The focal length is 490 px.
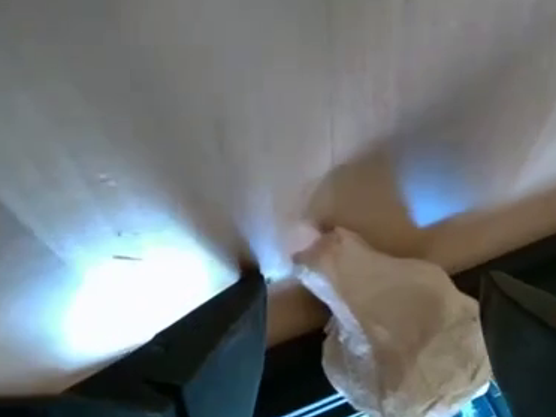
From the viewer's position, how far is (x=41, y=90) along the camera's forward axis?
5.5cm

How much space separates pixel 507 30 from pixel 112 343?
3.80 inches

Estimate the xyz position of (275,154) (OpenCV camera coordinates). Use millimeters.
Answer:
(0, -8, 77)

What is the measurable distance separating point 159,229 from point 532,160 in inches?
3.35

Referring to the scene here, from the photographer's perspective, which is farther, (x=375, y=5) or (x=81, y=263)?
(x=81, y=263)

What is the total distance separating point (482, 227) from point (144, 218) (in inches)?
3.67

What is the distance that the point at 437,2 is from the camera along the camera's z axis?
64 millimetres

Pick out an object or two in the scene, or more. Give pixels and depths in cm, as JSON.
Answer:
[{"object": "white garlic bulb", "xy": [398, 341], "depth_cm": 10.1}]

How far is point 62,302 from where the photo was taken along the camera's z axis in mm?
88

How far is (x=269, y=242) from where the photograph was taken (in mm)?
97

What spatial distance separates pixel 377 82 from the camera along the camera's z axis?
72mm

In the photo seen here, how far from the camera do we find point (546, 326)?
0.244 ft

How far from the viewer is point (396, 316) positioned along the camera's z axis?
0.337 feet

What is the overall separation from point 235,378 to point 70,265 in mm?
33

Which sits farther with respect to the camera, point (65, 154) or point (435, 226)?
point (435, 226)

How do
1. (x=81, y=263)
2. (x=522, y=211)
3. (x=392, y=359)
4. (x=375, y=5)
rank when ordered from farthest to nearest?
1. (x=522, y=211)
2. (x=392, y=359)
3. (x=81, y=263)
4. (x=375, y=5)

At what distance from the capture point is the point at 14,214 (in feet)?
0.224

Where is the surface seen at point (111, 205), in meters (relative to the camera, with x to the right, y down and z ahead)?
(-0.024, 0.000, 0.073)
